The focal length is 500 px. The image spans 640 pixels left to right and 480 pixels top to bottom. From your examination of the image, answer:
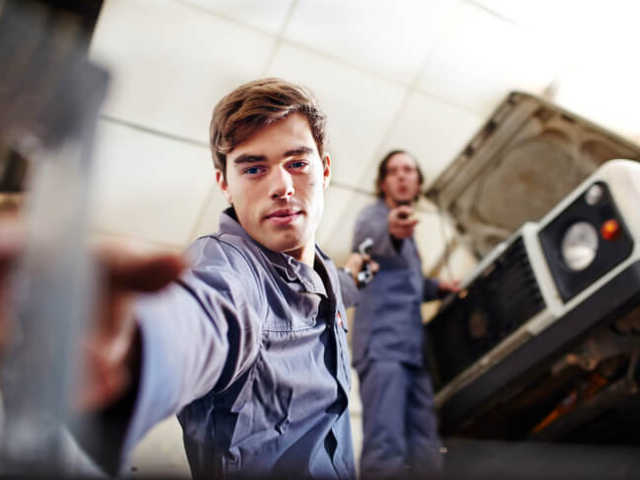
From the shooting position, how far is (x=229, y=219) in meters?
0.51

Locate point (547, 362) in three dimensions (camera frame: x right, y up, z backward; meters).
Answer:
(0.50, -0.27, -1.07)

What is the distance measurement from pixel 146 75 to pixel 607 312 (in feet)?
3.11

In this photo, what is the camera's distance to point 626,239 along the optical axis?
974mm

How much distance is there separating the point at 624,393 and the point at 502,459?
0.37m

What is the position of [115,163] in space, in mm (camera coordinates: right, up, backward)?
(-270, 101, -664)

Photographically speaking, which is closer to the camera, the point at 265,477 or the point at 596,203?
the point at 265,477

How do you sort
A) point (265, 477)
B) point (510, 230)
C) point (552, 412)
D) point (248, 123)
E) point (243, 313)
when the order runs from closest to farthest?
point (265, 477)
point (243, 313)
point (248, 123)
point (552, 412)
point (510, 230)

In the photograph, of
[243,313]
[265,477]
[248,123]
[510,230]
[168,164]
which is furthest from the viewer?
[510,230]

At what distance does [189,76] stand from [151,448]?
607mm

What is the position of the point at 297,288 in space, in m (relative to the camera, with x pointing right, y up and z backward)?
(-0.02, -0.05, -0.50)

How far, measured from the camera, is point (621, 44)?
0.88m

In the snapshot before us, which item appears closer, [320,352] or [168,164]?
[320,352]

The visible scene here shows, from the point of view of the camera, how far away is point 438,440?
1.18 meters

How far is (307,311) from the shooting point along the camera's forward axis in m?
0.51

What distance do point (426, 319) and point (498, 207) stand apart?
1.31 feet

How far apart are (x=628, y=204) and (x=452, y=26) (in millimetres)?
508

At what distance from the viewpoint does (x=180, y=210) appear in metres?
0.71

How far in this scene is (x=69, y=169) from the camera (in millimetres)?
205

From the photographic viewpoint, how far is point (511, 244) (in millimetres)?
1251

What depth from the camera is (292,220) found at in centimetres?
48

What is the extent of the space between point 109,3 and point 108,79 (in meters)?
0.61

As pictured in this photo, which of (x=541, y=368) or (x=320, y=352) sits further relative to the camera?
(x=541, y=368)
